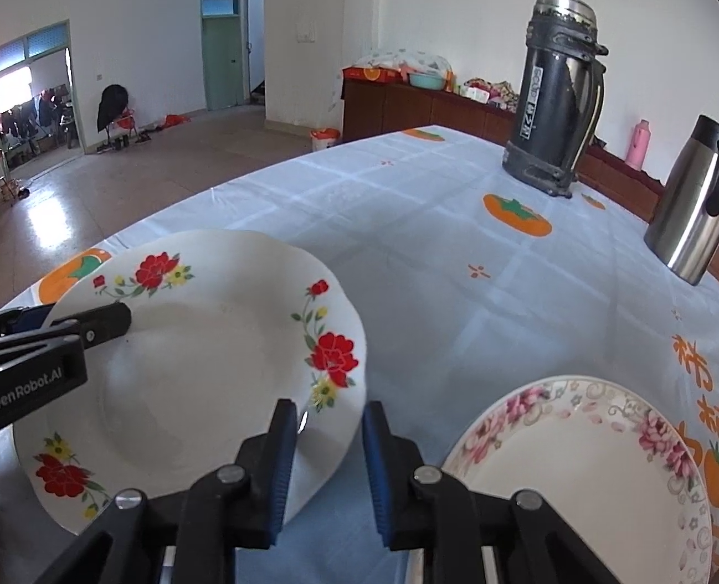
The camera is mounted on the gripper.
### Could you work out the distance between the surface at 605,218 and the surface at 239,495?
~22.9 inches

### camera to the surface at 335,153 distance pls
~17.6 inches

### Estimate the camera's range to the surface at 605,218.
~16.9 inches

